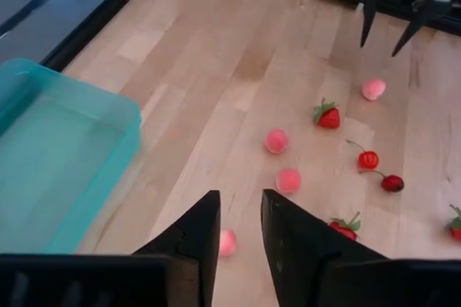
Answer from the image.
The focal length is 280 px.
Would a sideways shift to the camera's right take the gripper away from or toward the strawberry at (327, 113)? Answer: toward
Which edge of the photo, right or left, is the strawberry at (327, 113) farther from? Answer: left
